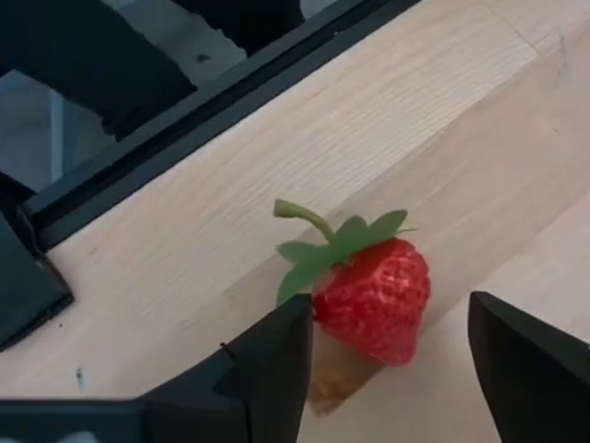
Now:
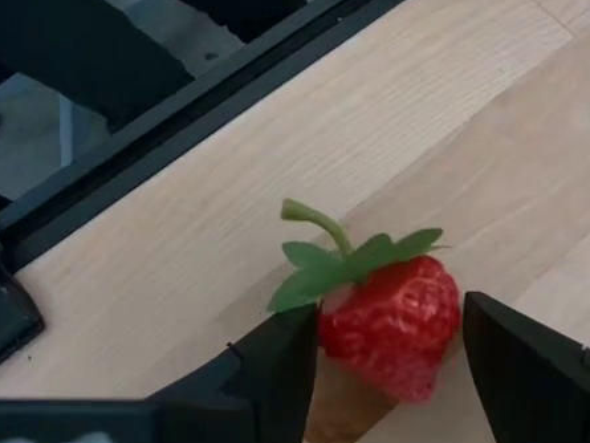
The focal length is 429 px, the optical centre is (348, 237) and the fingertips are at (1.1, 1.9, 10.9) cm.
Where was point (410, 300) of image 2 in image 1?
[387, 276]
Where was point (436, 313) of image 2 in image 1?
[410, 285]
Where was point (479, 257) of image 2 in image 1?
[453, 245]
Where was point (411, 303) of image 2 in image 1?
[388, 278]
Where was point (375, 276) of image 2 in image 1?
[357, 257]
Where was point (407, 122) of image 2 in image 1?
[394, 126]
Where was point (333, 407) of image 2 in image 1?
[327, 368]
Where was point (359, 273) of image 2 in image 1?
[344, 256]
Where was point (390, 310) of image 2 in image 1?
[372, 285]
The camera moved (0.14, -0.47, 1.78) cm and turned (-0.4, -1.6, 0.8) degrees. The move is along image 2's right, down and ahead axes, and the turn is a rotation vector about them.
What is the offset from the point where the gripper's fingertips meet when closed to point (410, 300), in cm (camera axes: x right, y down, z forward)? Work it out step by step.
Same point in image 1: (387, 276)
Lens distortion: small
Without the rotation = (387, 276) rotated by (0.4, 1.6, -0.8) degrees = (400, 272)
Shift in y = 272 - 300 = -28 px
Pixels from centre = 272 - 237 = 35 px
Depth = (focal length * move down - pixels from centre * move ahead) / shift = (429 * (-0.47) - 35 * 1.78) / (-28) = (-201.63 - 62.3) / (-28) = -263.93 / (-28) = 9.4 cm
Right of the camera = (x - centre x) * depth / focal length = (410 - 348) * 9.4 / 429 = 1.4 cm
Down from the camera = (y - centre y) * depth / focal length = (300 - 237) * 9.4 / 429 = 1.4 cm
From the fingertips = (right, down, depth) - fingertips = (1.4, 1.4, 9.4) - (1.1, 1.9, 10.9) = (0.3, -0.5, -1.5) cm
Would closing now pinch that exact spot? yes
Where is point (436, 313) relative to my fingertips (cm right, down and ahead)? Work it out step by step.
Same point in image 1: (410, 285)
Lens distortion: small
Without the rotation = (410, 285) rotated by (0.4, 1.6, -0.8) degrees = (423, 281)
Shift in y = 281 - 313 = -32 px
Pixels from centre = 281 - 237 = 44 px
Depth = (focal length * move down - pixels from centre * move ahead) / shift = (429 * (-0.47) - 44 * 1.78) / (-32) = (-201.63 - 78.32) / (-32) = -279.95 / (-32) = 8.7 cm
Right of the camera = (x - centre x) * depth / focal length = (436 - 348) * 8.7 / 429 = 1.8 cm
Down from the camera = (y - centre y) * depth / focal length = (313 - 237) * 8.7 / 429 = 1.5 cm
From the fingertips = (right, down, depth) - fingertips = (1.8, 1.5, 8.7) - (1.1, 1.9, 10.9) = (0.7, -0.4, -2.2) cm
Would closing now pinch that exact spot? maybe
